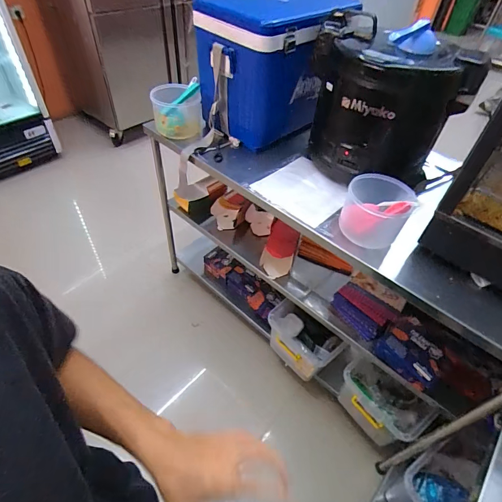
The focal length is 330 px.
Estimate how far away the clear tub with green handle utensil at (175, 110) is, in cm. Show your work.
Endpoints: (176, 83), (177, 140)
Real span ≈ 20.2 cm
Span in the image = √((177 − 176)² + (140 − 83)²) = 57 px
Depth = focal length × real span ÷ span in the image = 330 × 20.2 ÷ 57 = 116.9 cm
